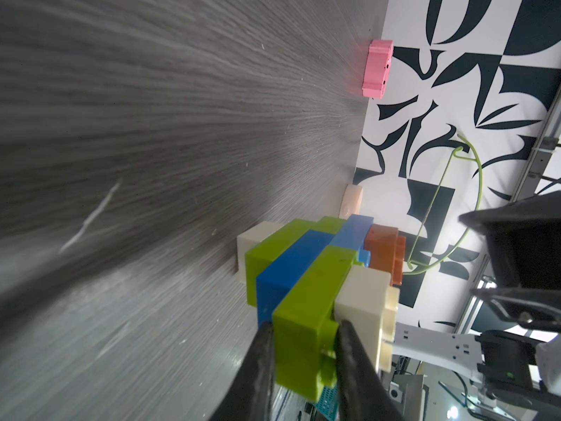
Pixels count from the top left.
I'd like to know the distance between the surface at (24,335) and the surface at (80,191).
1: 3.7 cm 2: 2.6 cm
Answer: 1
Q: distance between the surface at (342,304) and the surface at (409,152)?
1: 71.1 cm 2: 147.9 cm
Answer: 1
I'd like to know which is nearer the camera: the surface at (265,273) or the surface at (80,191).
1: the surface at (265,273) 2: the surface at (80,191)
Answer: 2
